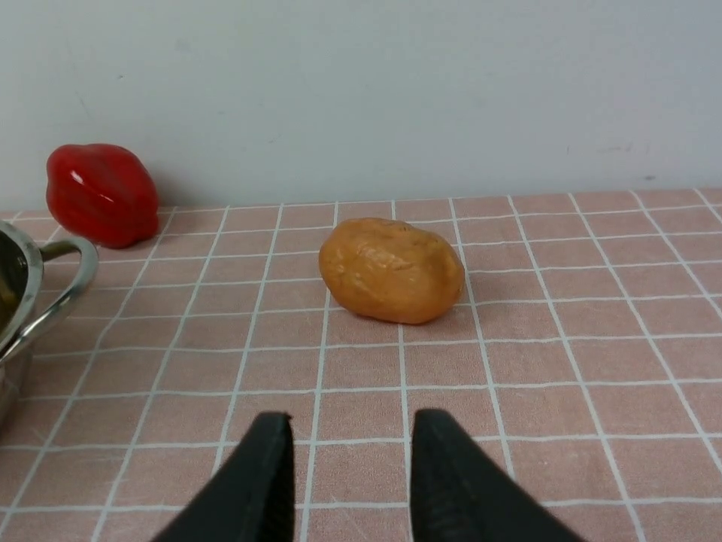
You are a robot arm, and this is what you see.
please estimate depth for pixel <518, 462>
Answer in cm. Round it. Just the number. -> 32
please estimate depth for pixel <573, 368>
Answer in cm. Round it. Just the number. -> 38
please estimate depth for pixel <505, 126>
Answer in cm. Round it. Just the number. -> 55
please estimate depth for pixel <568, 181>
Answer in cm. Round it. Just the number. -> 57
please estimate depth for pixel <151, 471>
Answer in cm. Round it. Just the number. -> 33
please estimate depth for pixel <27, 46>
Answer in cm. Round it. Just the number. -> 52
